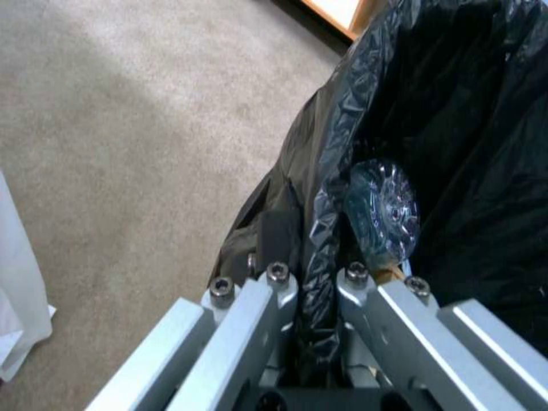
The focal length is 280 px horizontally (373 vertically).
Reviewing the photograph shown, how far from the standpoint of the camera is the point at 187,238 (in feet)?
2.036

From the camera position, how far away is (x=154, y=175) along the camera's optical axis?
0.679 meters

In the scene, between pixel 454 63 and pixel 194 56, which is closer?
pixel 454 63

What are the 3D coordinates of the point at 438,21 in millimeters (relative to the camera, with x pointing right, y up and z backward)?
(84, 71, -141)

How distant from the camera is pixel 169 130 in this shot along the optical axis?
30.40 inches

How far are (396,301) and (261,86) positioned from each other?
1030 millimetres

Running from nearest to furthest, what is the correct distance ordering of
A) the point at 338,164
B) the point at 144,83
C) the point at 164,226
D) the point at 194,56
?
the point at 338,164, the point at 164,226, the point at 144,83, the point at 194,56

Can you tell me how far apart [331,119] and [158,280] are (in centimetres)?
52.3

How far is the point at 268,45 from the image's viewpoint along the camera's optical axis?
48.78 inches

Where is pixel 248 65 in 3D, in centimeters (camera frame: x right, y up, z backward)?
(-9.8, 41.2, -109.1)

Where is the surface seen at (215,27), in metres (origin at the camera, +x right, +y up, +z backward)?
(-0.243, 0.562, -1.162)

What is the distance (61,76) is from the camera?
29.36 inches

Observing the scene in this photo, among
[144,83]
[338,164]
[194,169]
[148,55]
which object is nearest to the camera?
[338,164]

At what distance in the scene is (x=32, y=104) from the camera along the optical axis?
26.36 inches

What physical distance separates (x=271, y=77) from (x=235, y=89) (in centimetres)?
19.1

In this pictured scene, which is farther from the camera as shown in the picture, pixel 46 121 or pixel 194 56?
pixel 194 56

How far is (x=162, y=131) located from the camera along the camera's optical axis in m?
0.764

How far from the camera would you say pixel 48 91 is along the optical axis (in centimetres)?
70.4

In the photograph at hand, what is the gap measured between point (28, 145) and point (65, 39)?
14.15 inches

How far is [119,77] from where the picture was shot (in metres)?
0.816

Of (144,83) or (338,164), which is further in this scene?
(144,83)

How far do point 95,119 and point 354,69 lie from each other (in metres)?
0.775

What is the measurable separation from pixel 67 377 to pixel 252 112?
71.7 centimetres
